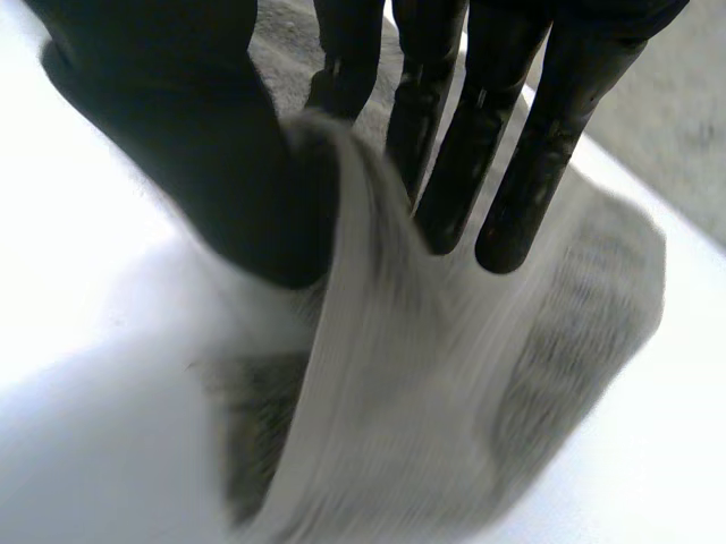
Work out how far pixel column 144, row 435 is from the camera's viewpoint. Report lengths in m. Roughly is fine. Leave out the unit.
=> 0.19
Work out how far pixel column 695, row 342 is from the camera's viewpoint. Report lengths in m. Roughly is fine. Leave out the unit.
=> 0.35
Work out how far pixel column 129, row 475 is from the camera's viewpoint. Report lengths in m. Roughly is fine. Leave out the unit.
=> 0.18
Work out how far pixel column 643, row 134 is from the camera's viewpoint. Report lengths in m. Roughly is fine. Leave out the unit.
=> 0.51
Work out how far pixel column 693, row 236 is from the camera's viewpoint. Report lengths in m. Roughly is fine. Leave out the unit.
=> 0.47
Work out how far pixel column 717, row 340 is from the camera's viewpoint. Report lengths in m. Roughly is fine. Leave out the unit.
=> 0.37
